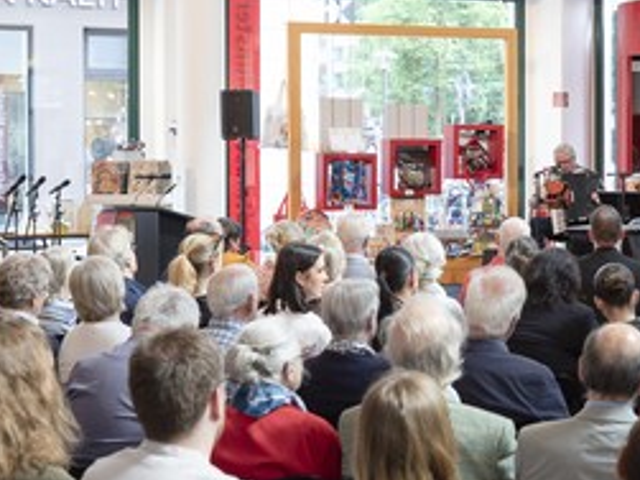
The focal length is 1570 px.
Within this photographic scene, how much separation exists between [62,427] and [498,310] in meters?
2.14

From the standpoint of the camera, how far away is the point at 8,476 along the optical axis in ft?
12.2

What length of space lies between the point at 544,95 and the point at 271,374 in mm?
13037

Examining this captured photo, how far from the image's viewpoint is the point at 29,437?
3826 millimetres

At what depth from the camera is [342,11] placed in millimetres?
16780

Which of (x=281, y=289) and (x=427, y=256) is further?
(x=427, y=256)

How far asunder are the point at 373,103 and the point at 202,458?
13493mm

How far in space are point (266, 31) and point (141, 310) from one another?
10999 mm

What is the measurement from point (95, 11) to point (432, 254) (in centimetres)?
900

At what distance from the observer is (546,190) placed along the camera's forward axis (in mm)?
14357

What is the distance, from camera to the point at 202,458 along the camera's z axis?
3.59 m

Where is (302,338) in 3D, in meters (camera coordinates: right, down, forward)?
(-0.07, 0.39, 6.21)

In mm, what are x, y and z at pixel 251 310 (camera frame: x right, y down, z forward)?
(-274, 282, 6362)

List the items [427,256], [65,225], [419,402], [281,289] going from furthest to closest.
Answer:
[65,225], [427,256], [281,289], [419,402]

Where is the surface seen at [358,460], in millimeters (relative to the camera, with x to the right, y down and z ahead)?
(78, 451, 3208)

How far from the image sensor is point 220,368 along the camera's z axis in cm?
370

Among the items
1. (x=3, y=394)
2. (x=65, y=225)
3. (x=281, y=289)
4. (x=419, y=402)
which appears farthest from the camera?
(x=65, y=225)

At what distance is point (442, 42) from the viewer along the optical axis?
17.0 meters

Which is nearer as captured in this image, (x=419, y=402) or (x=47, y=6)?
(x=419, y=402)

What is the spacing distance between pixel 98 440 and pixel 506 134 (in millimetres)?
12379

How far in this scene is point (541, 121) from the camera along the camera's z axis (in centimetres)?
1736

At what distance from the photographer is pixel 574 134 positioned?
17264mm
